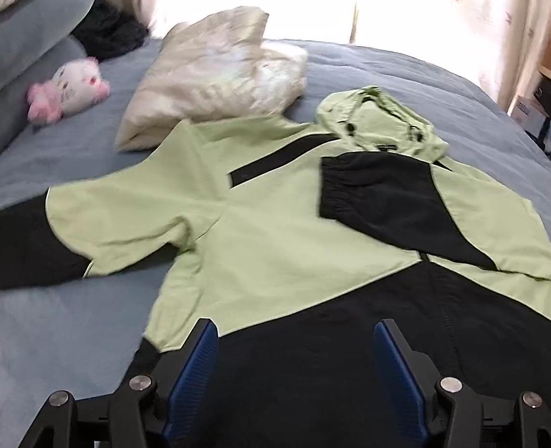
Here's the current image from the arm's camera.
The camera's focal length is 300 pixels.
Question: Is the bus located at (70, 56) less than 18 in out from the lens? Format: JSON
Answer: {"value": null}

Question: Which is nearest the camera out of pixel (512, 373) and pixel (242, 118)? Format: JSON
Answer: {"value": "pixel (512, 373)"}

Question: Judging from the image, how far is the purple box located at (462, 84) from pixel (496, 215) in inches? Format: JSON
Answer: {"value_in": null}

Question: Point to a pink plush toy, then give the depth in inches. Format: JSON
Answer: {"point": [67, 87], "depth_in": 21.5}

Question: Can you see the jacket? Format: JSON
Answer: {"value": true}

